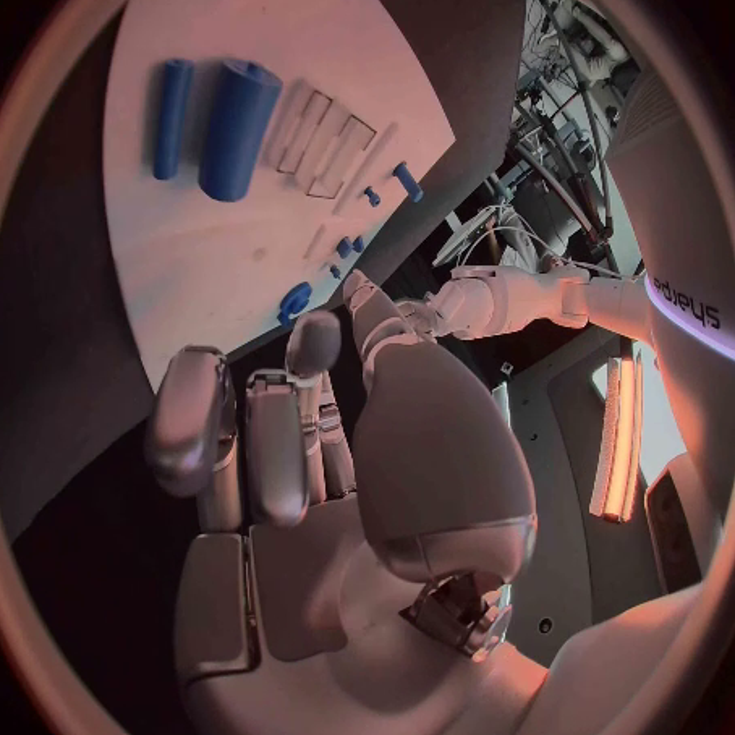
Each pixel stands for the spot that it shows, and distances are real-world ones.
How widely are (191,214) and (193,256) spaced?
3.7 cm

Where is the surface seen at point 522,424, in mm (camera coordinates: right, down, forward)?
(1741, 512, 2058)

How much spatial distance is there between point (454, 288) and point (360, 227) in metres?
0.166

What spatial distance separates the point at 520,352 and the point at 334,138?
10.688 ft

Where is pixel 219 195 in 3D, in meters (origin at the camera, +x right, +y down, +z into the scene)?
(-0.080, -0.076, 0.088)

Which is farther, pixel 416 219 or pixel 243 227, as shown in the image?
pixel 416 219

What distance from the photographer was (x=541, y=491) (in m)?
1.389

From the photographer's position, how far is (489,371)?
2755 millimetres

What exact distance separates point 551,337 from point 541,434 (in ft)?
4.397

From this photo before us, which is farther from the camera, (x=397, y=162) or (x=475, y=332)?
(x=475, y=332)

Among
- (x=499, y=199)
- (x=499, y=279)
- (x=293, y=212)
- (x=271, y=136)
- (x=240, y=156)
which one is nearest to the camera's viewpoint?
(x=240, y=156)

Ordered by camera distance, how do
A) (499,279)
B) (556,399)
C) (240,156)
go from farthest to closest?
(556,399)
(499,279)
(240,156)

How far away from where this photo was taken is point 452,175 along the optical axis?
1.234ft

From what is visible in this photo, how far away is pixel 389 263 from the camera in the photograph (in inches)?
27.33

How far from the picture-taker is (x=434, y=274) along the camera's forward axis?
2421mm

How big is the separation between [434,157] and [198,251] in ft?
1.103

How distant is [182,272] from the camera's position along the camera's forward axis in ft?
0.440

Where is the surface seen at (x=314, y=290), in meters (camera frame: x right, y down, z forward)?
(-0.103, -0.121, 0.409)

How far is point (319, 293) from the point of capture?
1.456 ft

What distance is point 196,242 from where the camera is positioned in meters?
0.126

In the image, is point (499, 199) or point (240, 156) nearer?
point (240, 156)

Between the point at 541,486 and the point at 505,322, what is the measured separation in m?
1.882

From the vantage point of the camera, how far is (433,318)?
359 mm
